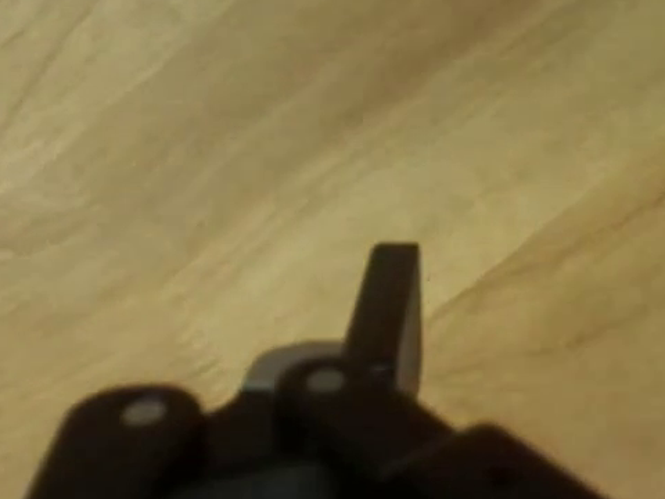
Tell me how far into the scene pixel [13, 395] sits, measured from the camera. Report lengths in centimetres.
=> about 24.1cm
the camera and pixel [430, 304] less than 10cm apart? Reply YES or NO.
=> NO
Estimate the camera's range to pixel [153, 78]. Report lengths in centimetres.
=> about 22.3cm
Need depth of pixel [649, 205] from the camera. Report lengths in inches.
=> about 7.7in
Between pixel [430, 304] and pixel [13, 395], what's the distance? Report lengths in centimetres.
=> about 9.6cm
